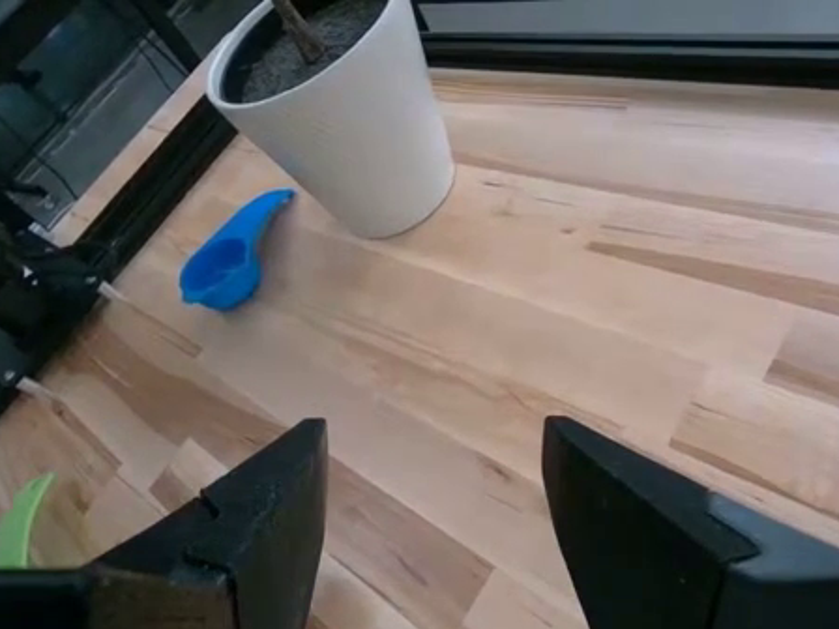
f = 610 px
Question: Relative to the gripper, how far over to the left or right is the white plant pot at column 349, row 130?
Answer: 3.0 cm to the left

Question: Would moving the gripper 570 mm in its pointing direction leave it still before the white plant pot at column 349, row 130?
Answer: no

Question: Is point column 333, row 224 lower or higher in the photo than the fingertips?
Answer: higher

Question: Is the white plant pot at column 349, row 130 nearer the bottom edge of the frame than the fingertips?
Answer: no

